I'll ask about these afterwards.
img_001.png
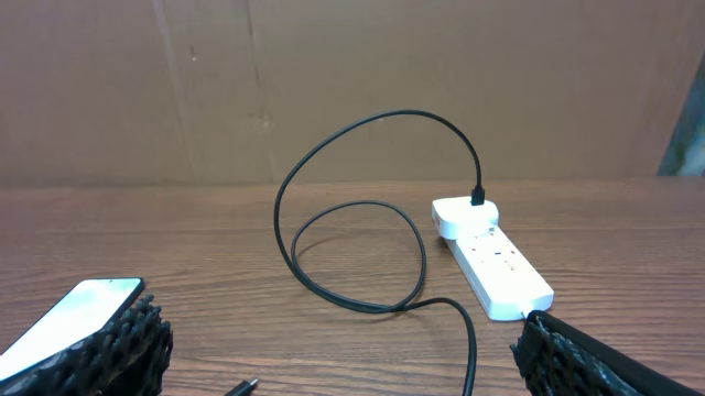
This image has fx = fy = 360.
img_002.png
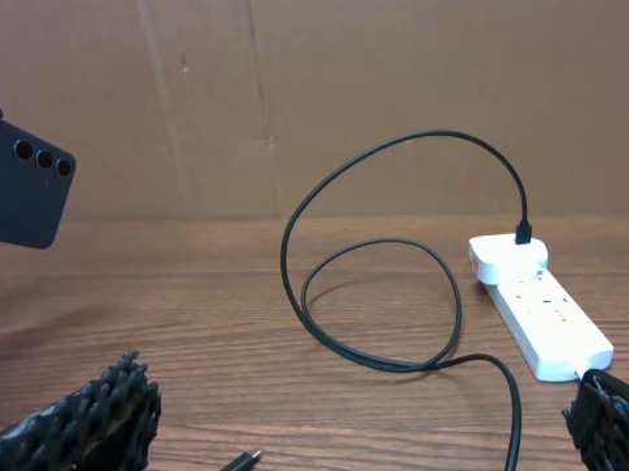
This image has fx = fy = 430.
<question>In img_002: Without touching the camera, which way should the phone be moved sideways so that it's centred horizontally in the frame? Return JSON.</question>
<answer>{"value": "right"}</answer>
